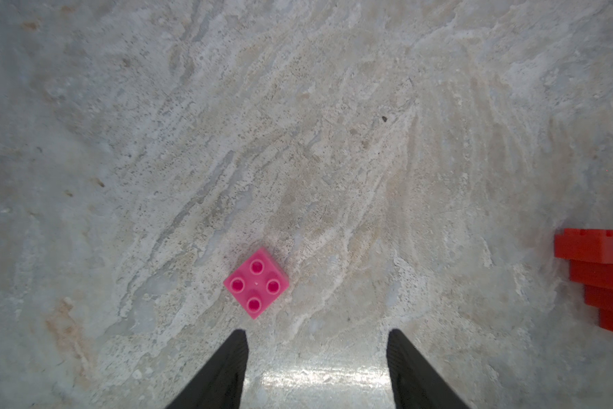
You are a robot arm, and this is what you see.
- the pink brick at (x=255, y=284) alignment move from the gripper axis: Left by 4.2 centimetres; down by 2.4 centimetres
